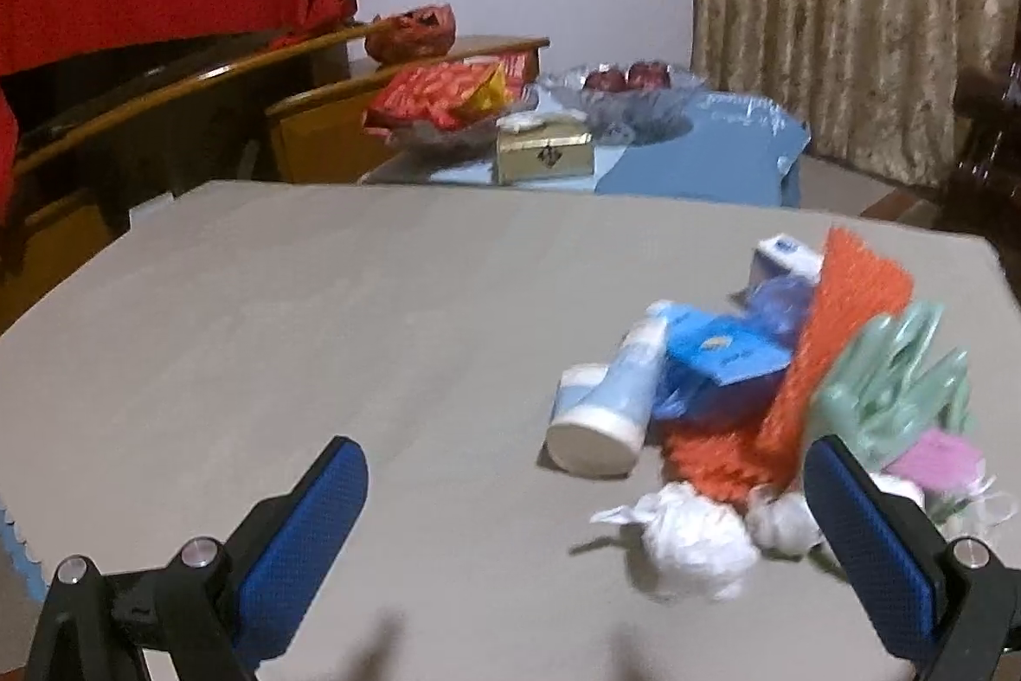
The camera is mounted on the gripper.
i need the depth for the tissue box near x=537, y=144 61.4 centimeters.
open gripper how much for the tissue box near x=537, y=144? 11.5 centimeters.
